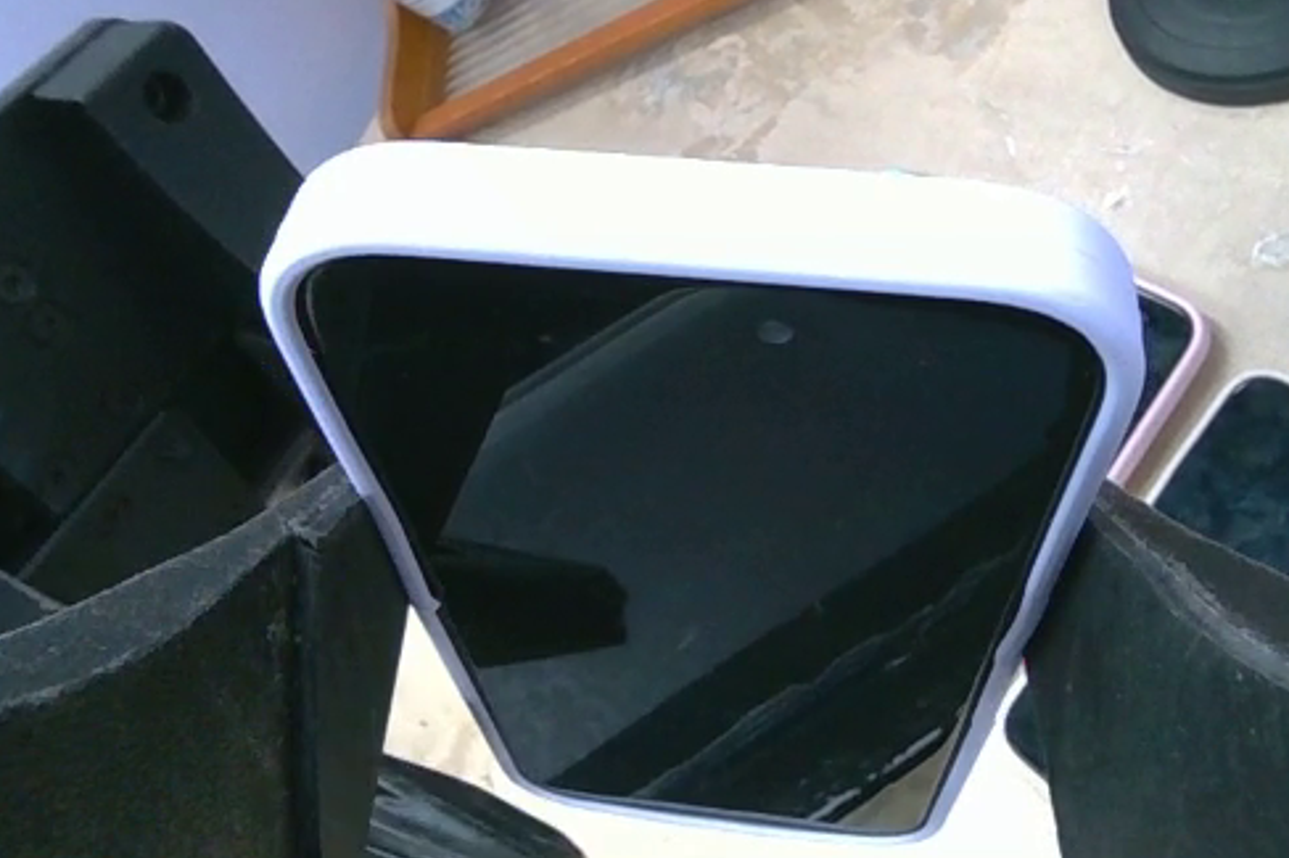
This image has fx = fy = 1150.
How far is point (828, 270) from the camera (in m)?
0.087
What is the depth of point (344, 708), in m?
0.115
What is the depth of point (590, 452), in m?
0.110
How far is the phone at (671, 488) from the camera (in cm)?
11.3
